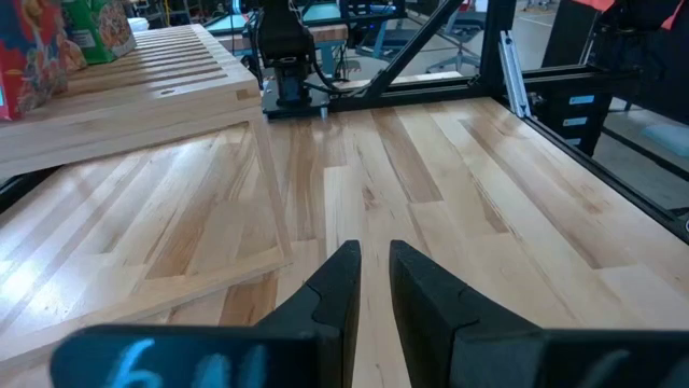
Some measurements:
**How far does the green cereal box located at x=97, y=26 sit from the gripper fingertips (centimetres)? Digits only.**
34.0

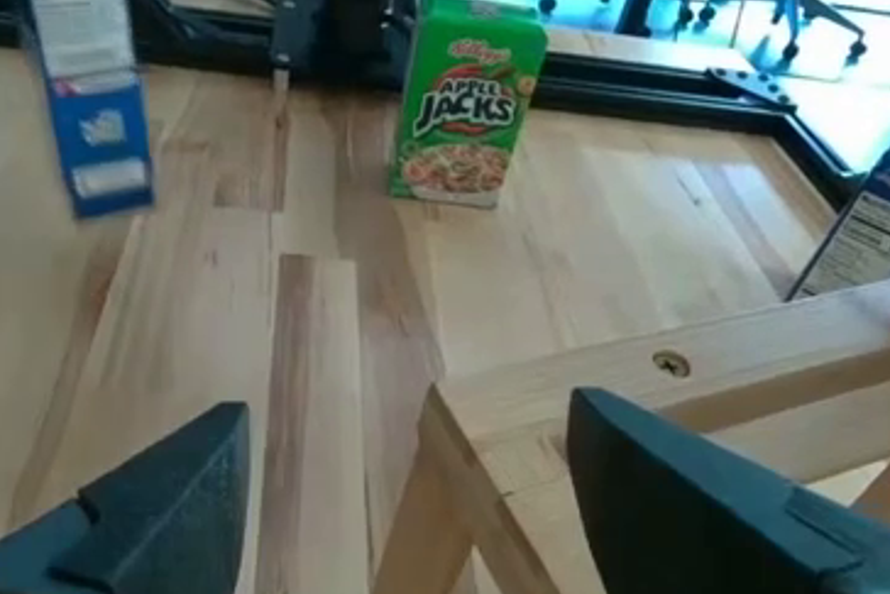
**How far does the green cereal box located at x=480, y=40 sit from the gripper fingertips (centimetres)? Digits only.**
38.4

